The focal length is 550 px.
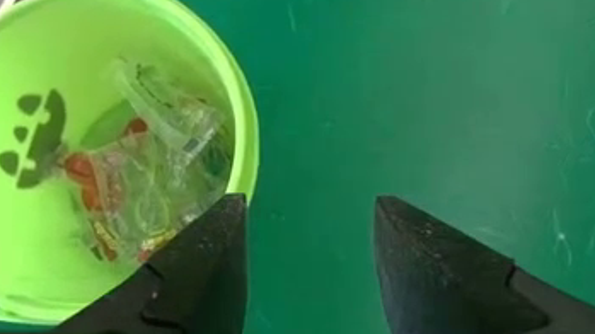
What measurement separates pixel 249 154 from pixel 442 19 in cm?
18.4

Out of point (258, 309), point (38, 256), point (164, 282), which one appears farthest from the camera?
point (258, 309)

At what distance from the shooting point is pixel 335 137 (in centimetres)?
34.5

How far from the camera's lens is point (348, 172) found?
13.44 inches

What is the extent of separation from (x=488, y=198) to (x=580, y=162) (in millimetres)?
58

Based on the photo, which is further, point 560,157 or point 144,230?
point 560,157

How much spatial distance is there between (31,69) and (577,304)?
0.277 m

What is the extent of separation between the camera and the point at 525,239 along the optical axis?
0.331 m

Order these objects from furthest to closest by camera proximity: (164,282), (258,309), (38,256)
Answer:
(258,309), (38,256), (164,282)

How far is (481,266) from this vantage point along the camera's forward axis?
0.255 ft

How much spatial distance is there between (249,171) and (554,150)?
199 millimetres

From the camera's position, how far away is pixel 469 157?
34.0 centimetres

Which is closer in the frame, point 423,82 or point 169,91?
point 169,91

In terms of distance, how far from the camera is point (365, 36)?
1.162 feet

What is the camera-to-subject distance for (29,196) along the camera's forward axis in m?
0.301

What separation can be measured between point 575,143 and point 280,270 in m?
0.191

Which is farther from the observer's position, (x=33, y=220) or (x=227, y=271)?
(x=33, y=220)

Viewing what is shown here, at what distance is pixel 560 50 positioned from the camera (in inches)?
13.67

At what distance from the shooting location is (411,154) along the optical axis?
1.121 ft

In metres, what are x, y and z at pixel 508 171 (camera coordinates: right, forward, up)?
(0.125, 0.337, -0.002)

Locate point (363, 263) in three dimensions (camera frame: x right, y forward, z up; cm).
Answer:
(3.8, 33.3, -5.6)

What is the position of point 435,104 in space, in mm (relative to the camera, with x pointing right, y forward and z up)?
(85, 345, 39)

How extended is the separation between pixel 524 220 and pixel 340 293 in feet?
0.379
